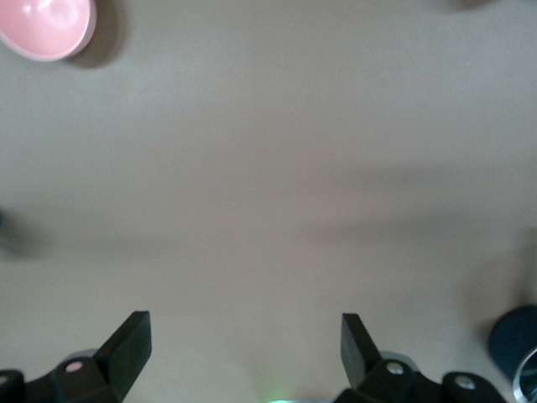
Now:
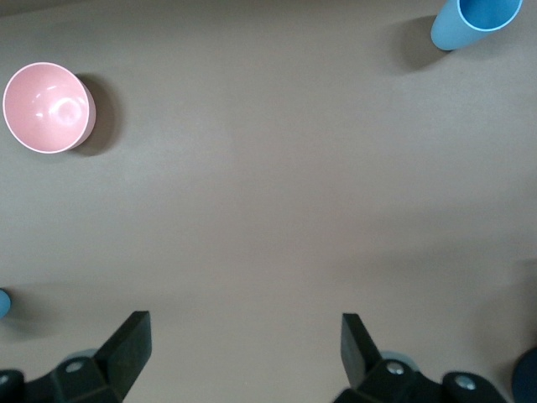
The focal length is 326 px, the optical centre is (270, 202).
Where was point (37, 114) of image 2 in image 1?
[24, 9]
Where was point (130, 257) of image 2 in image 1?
[130, 186]
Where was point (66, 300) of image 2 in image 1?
[60, 225]
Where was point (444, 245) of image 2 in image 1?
[455, 205]
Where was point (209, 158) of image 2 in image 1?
[223, 86]
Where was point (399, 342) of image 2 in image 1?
[394, 294]
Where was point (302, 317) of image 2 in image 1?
[303, 262]
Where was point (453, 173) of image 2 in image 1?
[480, 131]
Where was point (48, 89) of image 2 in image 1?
out of view
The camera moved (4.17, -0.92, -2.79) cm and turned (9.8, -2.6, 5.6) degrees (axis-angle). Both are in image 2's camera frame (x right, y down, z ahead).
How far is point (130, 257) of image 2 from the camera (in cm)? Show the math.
Match in image 1: (130, 186)
Lens distortion: small
Corrected for the turn = (130, 186) rotated by (-9.8, 2.6, -5.6) degrees = (148, 255)
Disparity in x = 148 - 130 = 18 px
Pixels from centre = 148 - 270 = -122 px
Depth = (focal length * move right - pixels from centre * move ahead) / disparity = (326 * 4.17 - (-122) * (-2.79)) / 18 = (1359.42 - 340.38) / 18 = 1019.04 / 18 = 56.6 cm
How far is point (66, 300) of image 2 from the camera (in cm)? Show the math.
Match in image 1: (60, 225)
Lens distortion: small
Corrected for the turn = (60, 225) rotated by (-9.8, 2.6, -5.6) degrees = (80, 301)
Disparity in x = 80 - 66 = 14 px
Pixels from centre = 80 - 270 = -190 px
Depth = (focal length * move right - pixels from centre * move ahead) / disparity = (326 * 4.17 - (-190) * (-2.79)) / 14 = (1359.42 - 530.1) / 14 = 829.32 / 14 = 59.2 cm
